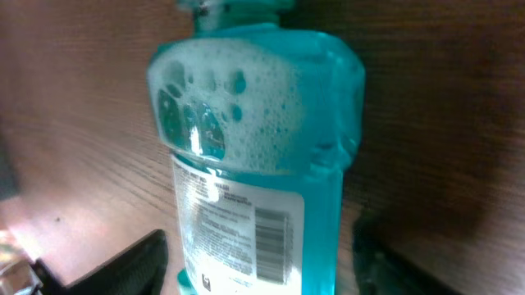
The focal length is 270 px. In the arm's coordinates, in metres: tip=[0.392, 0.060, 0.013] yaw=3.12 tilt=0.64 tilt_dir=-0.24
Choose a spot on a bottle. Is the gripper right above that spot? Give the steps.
Bottle: at (256, 83)
Spot straight below the gripper: (259, 244)
Offset right in the image ≈ 0.008 m
Offset up in the image ≈ 0.056 m
Image right, in the arm's axes = (cos(yaw), sin(yaw)) = (cos(3.12), sin(3.12)) = (-1.000, 0.022)
Image up, in the arm's axes = (-sin(yaw), cos(yaw)) = (-0.022, -1.000)
Move = offset right × image right + offset up × image up = 0.008 × (-1.000, 0.022) + 0.056 × (-0.022, -1.000) = (-0.009, -0.056) m
Goal = tip + move = (0.392, 0.060) + (-0.009, -0.056) = (0.383, 0.004) m
Distance to move = √((-0.009)² + (-0.056)²) = 0.057 m
Lined up (within 0.02 m)? 0.057 ≥ 0.02, so no
